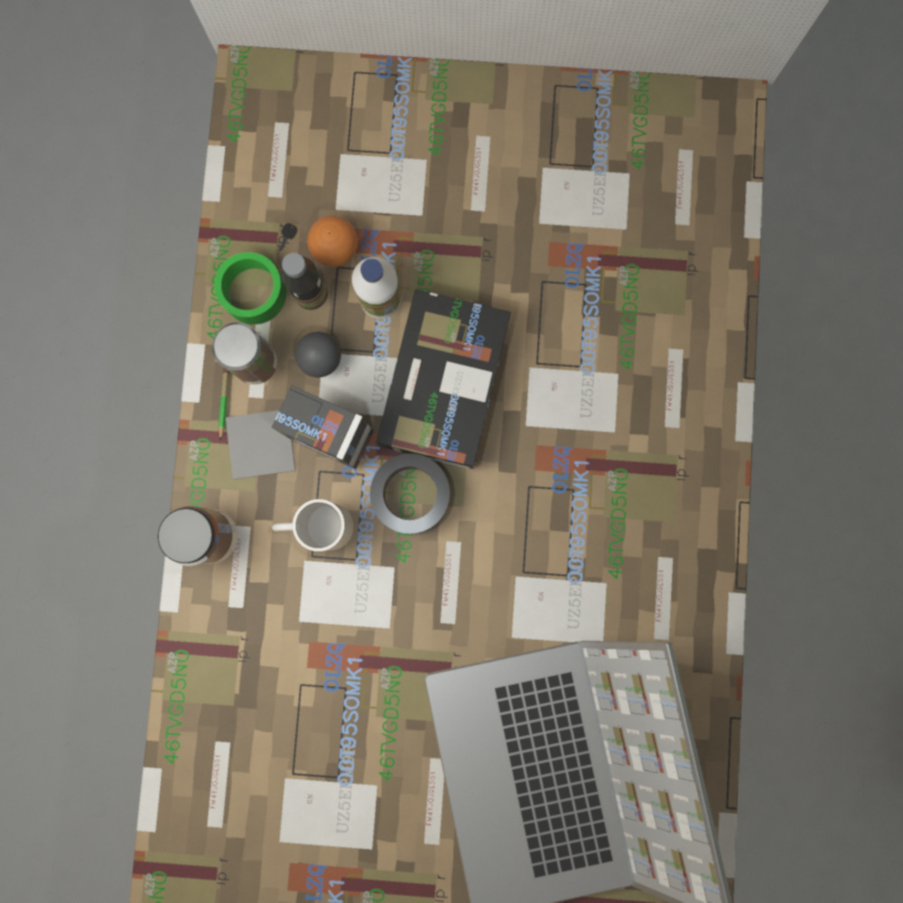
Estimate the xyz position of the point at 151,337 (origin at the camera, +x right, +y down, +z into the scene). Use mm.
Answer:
(-741, -282, 2276)

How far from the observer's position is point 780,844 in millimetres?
2142

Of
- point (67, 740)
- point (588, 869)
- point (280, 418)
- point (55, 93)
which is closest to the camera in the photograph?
point (280, 418)

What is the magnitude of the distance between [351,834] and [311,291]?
765 mm

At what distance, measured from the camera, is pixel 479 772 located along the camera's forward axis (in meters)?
1.294

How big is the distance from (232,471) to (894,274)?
175.3 centimetres

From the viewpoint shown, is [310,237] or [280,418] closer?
[280,418]

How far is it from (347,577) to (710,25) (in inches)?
36.38

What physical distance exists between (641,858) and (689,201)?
940 mm

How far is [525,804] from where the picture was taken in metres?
1.288

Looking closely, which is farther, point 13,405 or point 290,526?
point 13,405

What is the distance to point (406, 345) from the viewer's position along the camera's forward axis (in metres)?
1.310

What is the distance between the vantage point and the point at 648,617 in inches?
52.16

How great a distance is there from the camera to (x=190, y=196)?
2.311m

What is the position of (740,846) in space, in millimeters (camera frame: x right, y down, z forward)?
(672, 917, 2142)

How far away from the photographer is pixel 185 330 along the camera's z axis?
2.276 meters

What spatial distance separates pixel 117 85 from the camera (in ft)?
7.683

